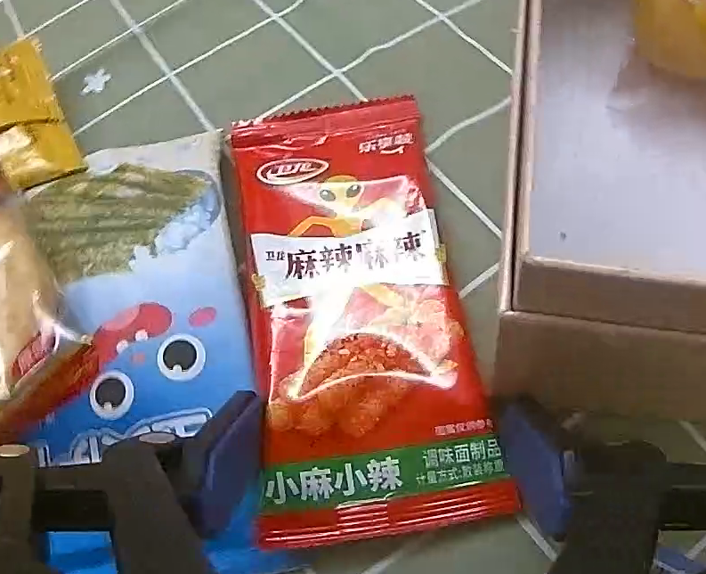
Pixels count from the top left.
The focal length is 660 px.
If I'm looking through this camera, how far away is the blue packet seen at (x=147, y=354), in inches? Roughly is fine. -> 7 in
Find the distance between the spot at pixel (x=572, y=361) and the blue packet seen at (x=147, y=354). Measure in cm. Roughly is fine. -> 11 cm
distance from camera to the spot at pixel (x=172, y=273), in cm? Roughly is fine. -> 19 cm
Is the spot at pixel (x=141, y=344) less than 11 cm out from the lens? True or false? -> false
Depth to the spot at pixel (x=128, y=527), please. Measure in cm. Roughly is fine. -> 7 cm
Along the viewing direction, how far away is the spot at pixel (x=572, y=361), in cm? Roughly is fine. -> 14 cm
